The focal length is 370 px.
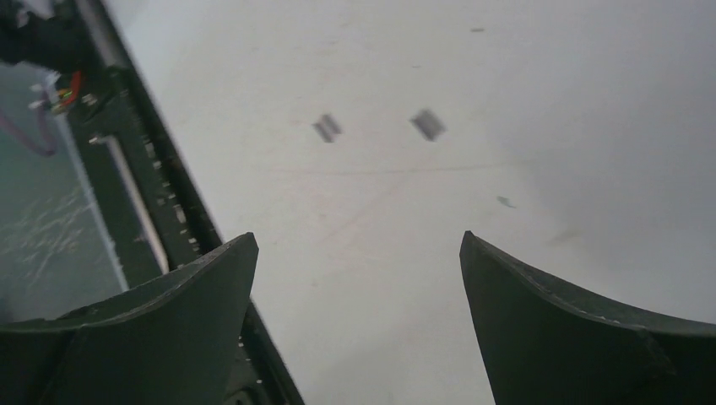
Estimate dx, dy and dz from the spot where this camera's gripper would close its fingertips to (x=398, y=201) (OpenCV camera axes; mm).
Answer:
(33, -18, 163)

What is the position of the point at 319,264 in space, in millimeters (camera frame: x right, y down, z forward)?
(-39, 58, 340)

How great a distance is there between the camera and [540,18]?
0.907 feet

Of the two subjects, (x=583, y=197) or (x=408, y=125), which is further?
(x=408, y=125)

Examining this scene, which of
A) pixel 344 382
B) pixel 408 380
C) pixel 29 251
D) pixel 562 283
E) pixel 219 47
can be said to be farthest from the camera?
pixel 29 251

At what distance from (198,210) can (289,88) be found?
0.18 metres

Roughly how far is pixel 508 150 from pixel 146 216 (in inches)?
16.14

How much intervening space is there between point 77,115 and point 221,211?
0.30m

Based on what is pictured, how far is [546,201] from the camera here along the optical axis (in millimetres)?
266

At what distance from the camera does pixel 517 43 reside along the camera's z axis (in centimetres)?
28.2

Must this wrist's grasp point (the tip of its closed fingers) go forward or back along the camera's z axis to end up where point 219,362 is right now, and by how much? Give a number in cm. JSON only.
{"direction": "back", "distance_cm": 3.9}

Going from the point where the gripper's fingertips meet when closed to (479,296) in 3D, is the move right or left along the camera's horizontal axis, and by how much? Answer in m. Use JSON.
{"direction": "right", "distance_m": 0.043}

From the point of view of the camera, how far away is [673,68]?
0.791ft

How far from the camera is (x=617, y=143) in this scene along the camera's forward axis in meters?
0.25

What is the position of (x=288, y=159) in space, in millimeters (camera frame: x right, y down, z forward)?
(-72, -43, 362)

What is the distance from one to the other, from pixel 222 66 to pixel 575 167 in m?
0.37

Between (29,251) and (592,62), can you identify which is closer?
(592,62)

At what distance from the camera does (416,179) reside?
0.31 meters

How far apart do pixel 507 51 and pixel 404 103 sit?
3.56 inches

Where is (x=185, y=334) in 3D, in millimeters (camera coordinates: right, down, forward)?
(-43, 32, 88)

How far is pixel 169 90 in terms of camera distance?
44.2cm

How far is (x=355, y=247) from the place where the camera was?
1.070 ft

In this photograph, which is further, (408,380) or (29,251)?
(29,251)

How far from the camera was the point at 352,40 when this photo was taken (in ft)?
1.12

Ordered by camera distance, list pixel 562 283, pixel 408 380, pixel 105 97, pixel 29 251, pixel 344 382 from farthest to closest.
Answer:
1. pixel 29 251
2. pixel 105 97
3. pixel 344 382
4. pixel 408 380
5. pixel 562 283

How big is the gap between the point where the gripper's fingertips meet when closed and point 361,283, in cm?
18.0

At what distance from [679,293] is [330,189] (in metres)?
0.27
